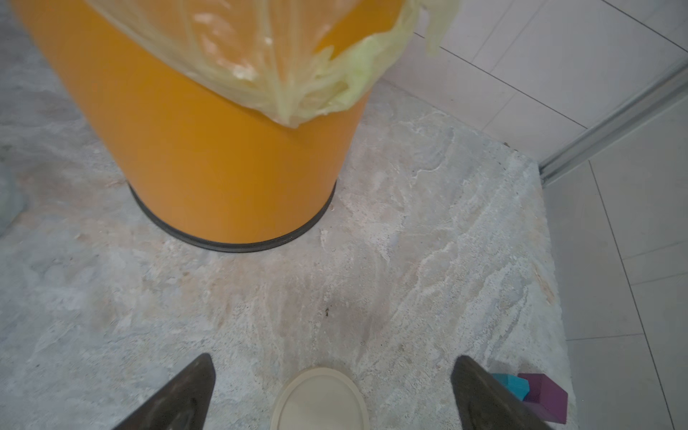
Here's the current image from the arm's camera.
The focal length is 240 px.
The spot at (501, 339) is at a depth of 29cm.
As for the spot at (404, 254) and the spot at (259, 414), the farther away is the spot at (404, 254).
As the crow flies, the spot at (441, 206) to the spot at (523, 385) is 21cm.
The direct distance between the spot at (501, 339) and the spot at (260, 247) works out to 30cm.
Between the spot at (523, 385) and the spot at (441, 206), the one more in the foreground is the spot at (523, 385).
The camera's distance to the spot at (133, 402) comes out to 18cm.
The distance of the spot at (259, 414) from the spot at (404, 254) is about 21cm.
